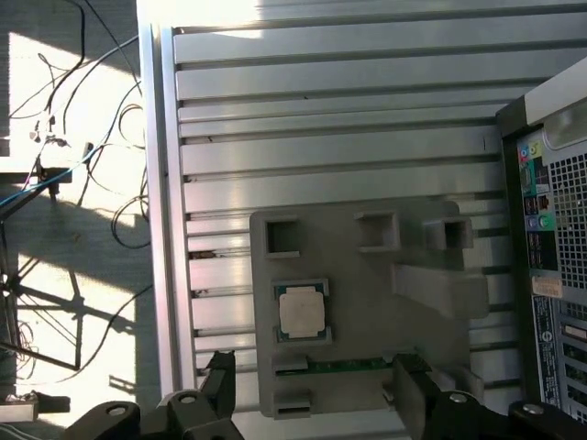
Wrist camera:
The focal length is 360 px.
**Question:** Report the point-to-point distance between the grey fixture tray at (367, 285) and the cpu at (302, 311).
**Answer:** 7.2 cm

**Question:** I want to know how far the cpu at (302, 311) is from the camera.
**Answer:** 35.1 cm

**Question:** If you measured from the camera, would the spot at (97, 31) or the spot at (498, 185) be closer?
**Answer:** the spot at (498, 185)

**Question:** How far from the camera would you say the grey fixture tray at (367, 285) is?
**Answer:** 36.9 cm

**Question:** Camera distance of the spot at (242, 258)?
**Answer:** 37.2 cm

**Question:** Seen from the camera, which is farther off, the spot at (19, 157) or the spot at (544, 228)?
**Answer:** the spot at (19, 157)

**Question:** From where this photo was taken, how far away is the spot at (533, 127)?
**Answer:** 33.4 cm

